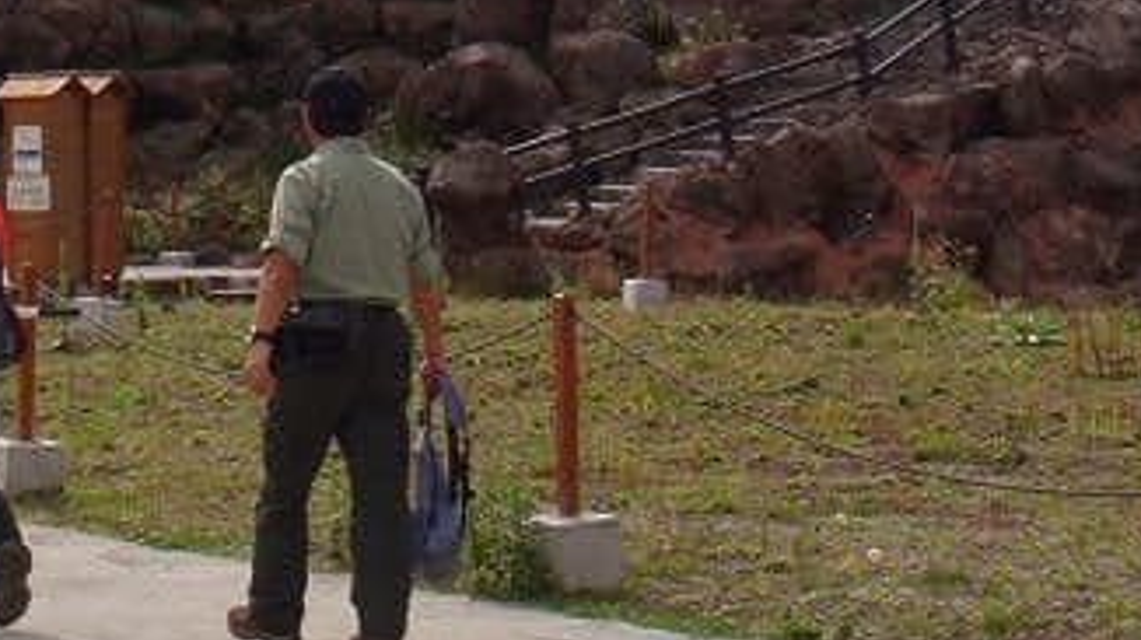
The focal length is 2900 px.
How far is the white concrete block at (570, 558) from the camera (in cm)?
1044.5
